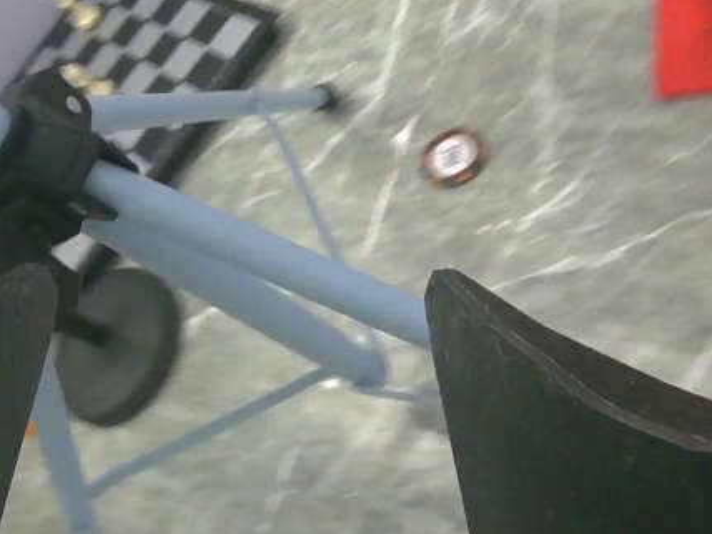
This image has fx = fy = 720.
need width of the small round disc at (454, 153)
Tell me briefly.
Close to 3.8 centimeters.
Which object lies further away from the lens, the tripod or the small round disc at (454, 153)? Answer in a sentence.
It's the small round disc.
